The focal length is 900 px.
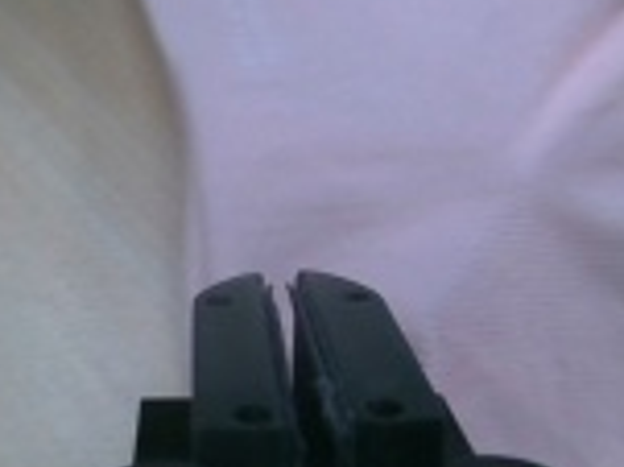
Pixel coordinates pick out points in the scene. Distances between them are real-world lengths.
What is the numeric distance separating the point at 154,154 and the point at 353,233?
40 mm

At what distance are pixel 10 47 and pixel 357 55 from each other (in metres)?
0.06

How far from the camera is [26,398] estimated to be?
0.12 meters

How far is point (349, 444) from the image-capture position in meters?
0.07

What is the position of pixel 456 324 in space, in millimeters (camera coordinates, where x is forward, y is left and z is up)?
(106, -16, -11)

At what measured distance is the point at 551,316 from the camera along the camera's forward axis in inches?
4.20

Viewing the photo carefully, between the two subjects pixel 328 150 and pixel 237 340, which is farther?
pixel 328 150

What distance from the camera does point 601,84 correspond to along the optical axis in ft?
0.45

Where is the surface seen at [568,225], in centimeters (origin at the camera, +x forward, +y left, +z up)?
(11.5, -3.1, 0.1)

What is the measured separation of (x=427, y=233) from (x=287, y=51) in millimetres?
46

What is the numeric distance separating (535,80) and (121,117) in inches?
2.52

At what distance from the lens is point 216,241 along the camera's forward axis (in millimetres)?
118

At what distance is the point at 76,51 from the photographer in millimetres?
156

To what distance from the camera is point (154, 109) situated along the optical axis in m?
0.15

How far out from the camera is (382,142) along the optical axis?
0.423 feet

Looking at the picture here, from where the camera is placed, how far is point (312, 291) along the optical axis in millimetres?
93

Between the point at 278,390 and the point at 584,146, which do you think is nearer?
the point at 278,390

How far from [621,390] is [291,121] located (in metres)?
0.06

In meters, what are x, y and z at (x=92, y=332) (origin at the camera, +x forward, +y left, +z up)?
(0.123, 0.031, -0.014)
